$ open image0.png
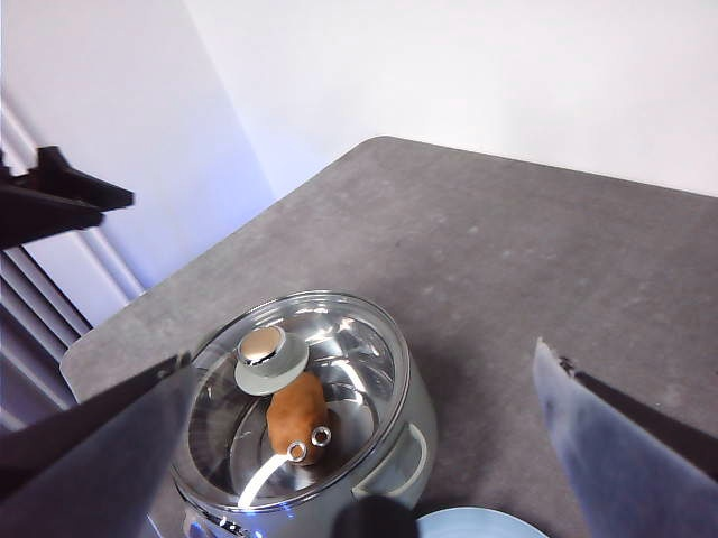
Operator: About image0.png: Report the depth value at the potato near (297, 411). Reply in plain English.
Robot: The potato near (297, 411) appears at a camera distance of 48.5 centimeters.
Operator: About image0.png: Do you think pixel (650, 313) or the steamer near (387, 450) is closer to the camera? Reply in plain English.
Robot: Measured from the camera, the closer of pixel (650, 313) and the steamer near (387, 450) is the steamer near (387, 450).
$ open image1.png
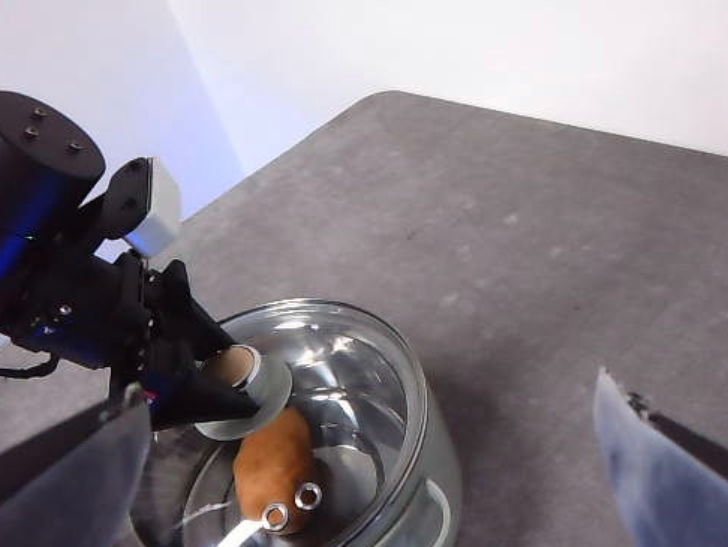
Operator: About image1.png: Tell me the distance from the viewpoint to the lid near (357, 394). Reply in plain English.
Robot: The lid near (357, 394) has a depth from the camera of 55.7 centimeters.
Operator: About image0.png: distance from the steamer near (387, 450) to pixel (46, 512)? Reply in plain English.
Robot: distance from the steamer near (387, 450) to pixel (46, 512) is roughly 35.9 centimeters
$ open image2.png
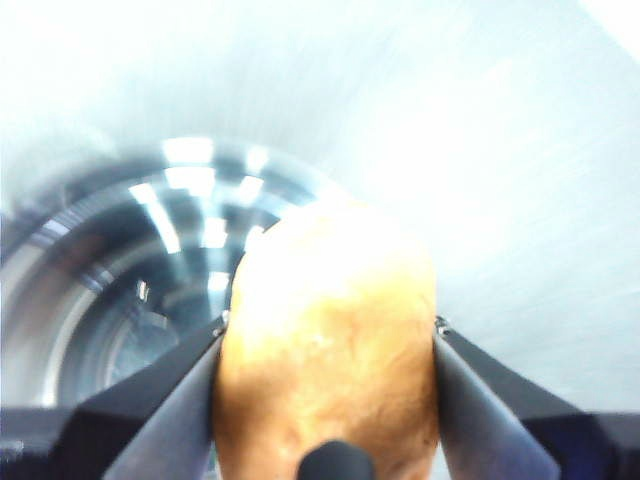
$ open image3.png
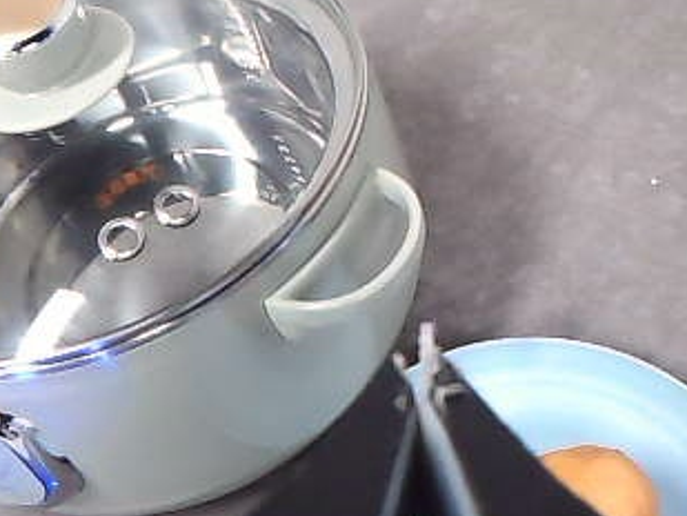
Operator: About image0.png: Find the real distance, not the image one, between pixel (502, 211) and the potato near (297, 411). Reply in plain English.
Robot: The distance separating pixel (502, 211) and the potato near (297, 411) is roughly 48.7 centimeters.
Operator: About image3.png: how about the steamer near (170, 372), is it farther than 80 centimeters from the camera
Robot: no
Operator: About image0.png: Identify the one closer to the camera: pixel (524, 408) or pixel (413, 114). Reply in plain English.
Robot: In the comparison between pixel (524, 408) and pixel (413, 114), the closer to the camera is pixel (524, 408).
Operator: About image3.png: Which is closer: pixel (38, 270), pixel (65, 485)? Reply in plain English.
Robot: In the depth comparison of pixel (38, 270) and pixel (65, 485), the closer one is pixel (65, 485).
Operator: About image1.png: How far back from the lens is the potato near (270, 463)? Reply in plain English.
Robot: The potato near (270, 463) has a depth from the camera of 47.1 centimeters.
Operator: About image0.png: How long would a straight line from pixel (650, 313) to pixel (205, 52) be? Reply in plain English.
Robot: The 3D distance between pixel (650, 313) and pixel (205, 52) comes to 133.2 centimeters.
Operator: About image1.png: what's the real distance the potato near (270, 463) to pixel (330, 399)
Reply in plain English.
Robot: The 3D distance between the potato near (270, 463) and pixel (330, 399) comes to 11.0 centimeters.
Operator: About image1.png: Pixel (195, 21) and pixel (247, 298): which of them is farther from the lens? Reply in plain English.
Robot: Comparing pixel (195, 21) with pixel (247, 298), the object at greater depth is pixel (195, 21).
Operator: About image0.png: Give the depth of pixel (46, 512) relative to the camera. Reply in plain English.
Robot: Pixel (46, 512) appears at a camera distance of 7.7 centimeters.
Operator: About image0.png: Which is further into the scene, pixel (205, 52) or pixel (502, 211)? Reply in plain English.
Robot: Out of pixel (205, 52) and pixel (502, 211), the one further from the camera is pixel (205, 52).
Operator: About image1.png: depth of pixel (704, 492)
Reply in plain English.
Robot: The depth of pixel (704, 492) is 9.7 centimeters.
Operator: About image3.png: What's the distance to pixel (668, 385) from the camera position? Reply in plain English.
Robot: In camera coordinates, pixel (668, 385) has a depth of 41.0 centimeters.
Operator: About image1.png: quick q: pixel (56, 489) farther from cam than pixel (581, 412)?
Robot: no
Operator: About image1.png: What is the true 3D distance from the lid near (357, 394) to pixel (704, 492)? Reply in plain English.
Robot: The distance of the lid near (357, 394) from pixel (704, 492) is about 46.9 centimeters.
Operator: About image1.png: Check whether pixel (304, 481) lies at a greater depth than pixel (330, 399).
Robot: no
